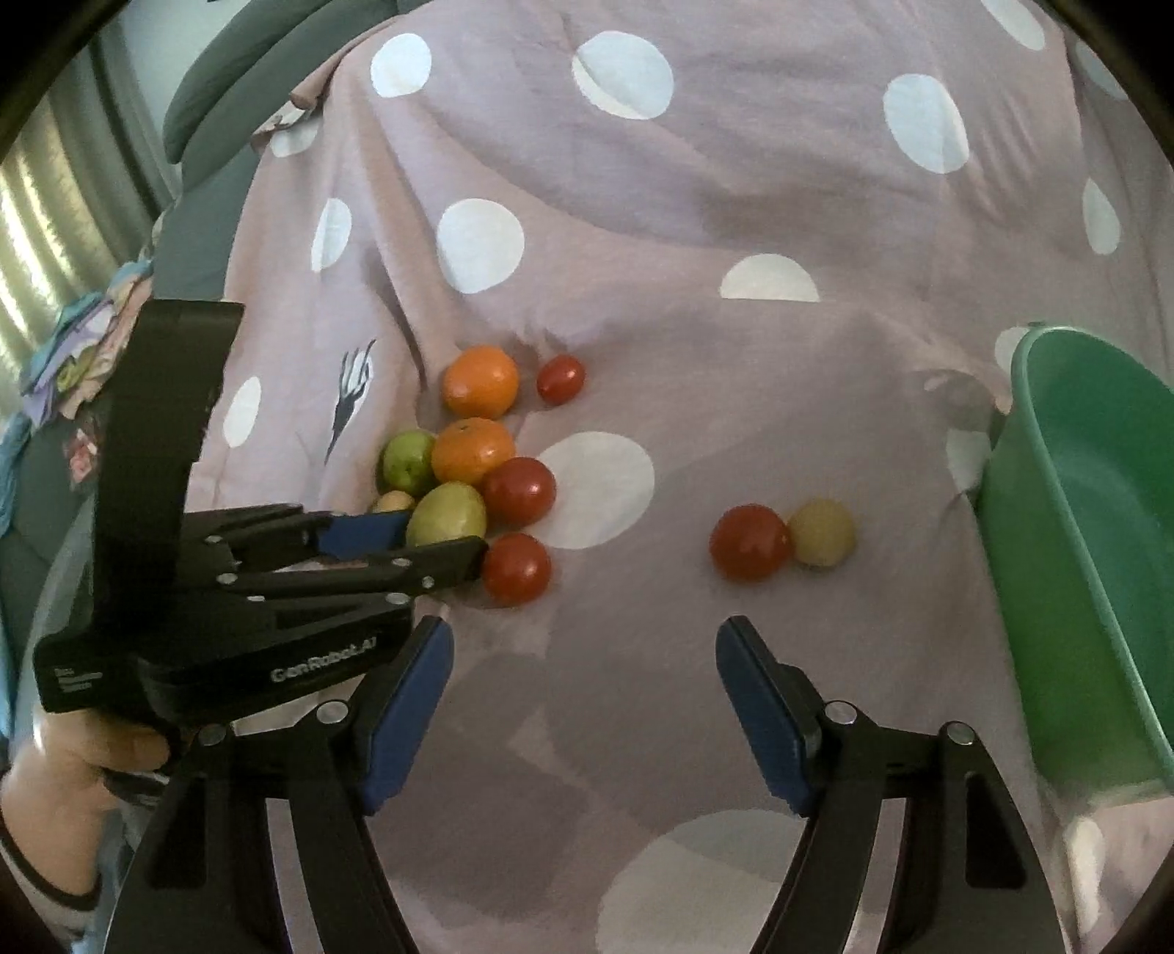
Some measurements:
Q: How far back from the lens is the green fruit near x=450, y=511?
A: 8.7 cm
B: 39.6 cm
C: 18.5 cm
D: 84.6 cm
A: C
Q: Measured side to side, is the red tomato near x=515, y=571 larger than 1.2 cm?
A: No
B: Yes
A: B
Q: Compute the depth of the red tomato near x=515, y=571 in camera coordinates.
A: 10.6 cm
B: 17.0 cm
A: B
